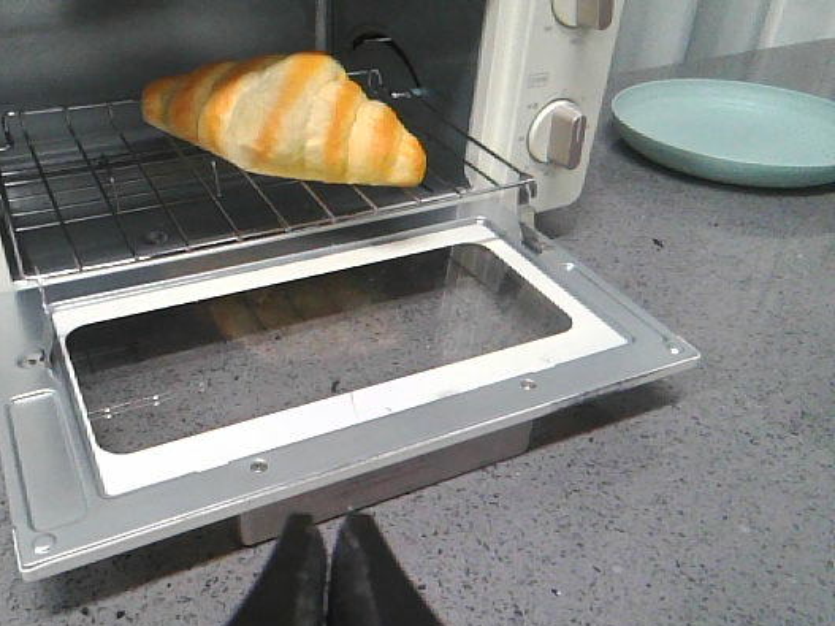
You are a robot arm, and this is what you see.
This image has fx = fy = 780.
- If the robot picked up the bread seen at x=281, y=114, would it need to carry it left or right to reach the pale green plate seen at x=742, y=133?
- Right.
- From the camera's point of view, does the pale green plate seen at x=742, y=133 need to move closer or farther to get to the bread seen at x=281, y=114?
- Closer.
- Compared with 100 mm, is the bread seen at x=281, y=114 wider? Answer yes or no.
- No.
